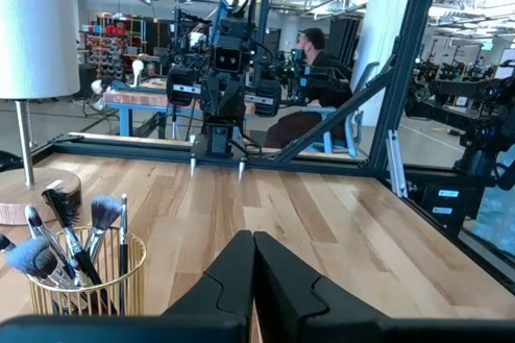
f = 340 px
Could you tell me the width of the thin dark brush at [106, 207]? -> about 22 millimeters
